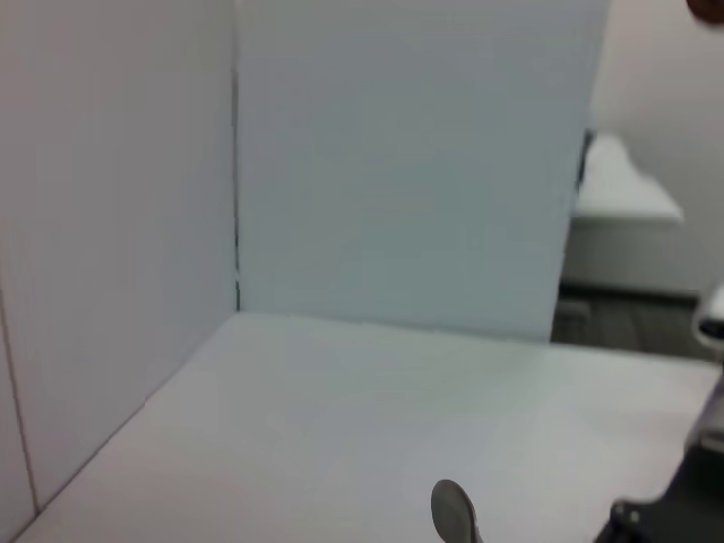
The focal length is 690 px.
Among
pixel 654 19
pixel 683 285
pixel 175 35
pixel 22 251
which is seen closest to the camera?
pixel 22 251

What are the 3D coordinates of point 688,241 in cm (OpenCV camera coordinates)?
(97.5, -9.6, 203.3)

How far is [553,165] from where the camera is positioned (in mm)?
719

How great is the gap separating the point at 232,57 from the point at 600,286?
1.68m

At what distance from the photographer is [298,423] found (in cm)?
62.9

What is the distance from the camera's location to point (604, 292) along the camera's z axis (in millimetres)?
2139

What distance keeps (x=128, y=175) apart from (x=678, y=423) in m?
0.54

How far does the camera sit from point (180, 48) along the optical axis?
63.3 centimetres

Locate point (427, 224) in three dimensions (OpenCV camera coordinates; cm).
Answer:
(8.1, -5.6, 76.9)

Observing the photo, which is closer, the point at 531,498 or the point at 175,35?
the point at 531,498

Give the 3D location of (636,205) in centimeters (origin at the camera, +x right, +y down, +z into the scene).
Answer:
(63.4, -15.6, 156.2)

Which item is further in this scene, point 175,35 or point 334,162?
point 334,162

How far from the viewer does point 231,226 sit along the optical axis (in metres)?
0.81

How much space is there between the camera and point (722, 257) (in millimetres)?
2027

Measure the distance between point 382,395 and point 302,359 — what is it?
107 mm

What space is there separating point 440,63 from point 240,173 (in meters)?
0.26

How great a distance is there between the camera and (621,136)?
198.4 centimetres

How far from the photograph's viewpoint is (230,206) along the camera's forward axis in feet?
2.61

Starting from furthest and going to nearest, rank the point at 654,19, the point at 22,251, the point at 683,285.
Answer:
1. the point at 683,285
2. the point at 654,19
3. the point at 22,251

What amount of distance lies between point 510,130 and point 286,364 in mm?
337

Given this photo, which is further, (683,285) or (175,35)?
(683,285)

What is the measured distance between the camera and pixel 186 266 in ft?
2.33

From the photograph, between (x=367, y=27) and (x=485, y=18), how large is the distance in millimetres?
118
